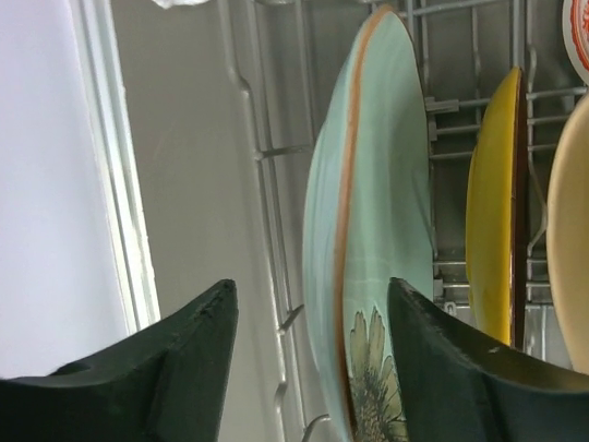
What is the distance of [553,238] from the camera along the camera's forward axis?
22.6cm

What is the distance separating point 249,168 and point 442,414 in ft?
0.827

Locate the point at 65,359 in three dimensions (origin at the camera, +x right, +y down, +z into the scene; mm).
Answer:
(-193, 117, 359)

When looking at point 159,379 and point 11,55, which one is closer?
point 159,379

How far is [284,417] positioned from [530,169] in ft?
0.866

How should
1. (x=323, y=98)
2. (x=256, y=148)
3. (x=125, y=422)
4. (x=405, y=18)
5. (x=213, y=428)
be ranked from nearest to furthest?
1. (x=125, y=422)
2. (x=213, y=428)
3. (x=405, y=18)
4. (x=323, y=98)
5. (x=256, y=148)

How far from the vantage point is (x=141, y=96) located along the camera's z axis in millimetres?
328

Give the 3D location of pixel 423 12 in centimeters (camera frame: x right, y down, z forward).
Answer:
(7.8, -12.6, 25.7)

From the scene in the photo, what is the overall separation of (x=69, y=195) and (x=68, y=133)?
0.173 feet

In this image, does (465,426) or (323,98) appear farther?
(323,98)

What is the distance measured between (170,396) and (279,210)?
0.769ft

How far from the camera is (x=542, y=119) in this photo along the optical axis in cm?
24.8

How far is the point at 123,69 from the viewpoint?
0.327 metres

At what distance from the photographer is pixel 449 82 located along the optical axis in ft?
0.856

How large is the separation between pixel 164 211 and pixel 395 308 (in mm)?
255

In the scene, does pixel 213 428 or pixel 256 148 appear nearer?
pixel 213 428

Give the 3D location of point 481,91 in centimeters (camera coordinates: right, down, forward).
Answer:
(11.4, -7.9, 25.7)

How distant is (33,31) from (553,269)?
0.403 m

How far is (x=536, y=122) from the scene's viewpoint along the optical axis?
0.250 meters

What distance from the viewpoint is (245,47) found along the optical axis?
0.973 ft

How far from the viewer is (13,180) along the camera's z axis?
1.053ft

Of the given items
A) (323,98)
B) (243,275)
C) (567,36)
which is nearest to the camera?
(567,36)

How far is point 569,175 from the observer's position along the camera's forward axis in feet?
0.669
